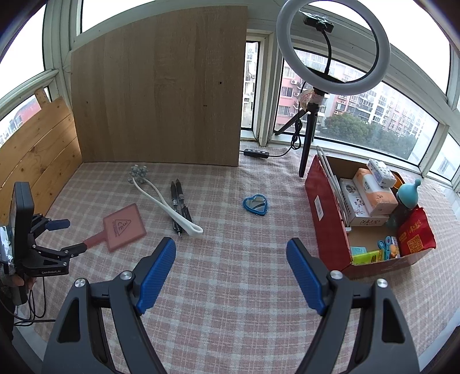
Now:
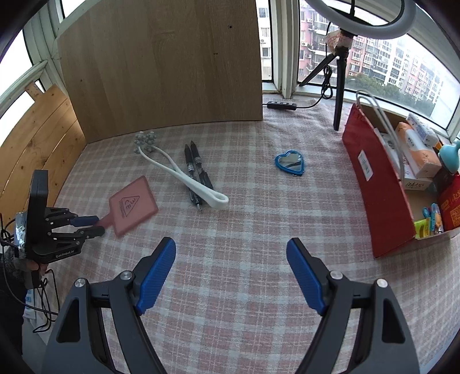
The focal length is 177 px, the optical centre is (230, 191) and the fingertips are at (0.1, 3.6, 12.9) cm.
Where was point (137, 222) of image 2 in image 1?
[128, 241]
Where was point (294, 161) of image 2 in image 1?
[260, 203]
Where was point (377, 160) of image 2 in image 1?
[327, 204]
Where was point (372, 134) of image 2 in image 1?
[326, 182]
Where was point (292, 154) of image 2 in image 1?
[259, 197]
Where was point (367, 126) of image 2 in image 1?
[323, 175]
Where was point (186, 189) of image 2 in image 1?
[170, 219]
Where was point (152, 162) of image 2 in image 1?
[143, 192]
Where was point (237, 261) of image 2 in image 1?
[206, 278]
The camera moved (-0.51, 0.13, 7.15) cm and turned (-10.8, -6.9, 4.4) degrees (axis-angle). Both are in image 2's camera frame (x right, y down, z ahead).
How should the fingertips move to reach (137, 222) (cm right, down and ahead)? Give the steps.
Match in image 1: (128, 241)
Lens distortion: too large to triangulate
Depth by eye ≈ 25.2 cm
Right of the camera ≈ -14.8 cm
Down from the camera ≈ 4.9 cm
From the fingertips = (right, down, depth) - fingertips = (-14.8, 4.9, 25.2) - (0.1, 3.6, 12.9) = (-14.9, 1.3, 12.3) cm
Between the fingers? no
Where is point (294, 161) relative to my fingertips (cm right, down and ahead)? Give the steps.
Match in image 1: (260, 203)
Lens distortion: too large to triangulate
Depth by eye ≈ 28.1 cm
Right of the camera ≈ 10.7 cm
Down from the camera ≈ -5.1 cm
From the fingertips = (right, down, depth) - fingertips = (10.7, -5.1, 28.1) - (0.1, 3.6, 12.9) = (10.6, -8.7, 15.2) cm
Between the fingers? no
